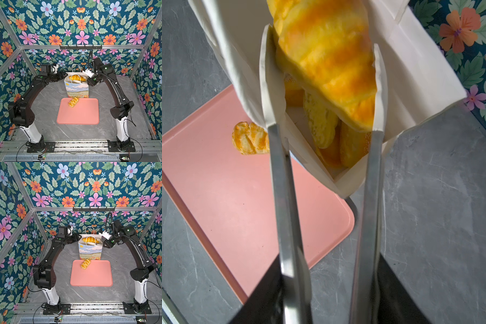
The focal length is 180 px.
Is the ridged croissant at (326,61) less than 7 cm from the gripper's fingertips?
no
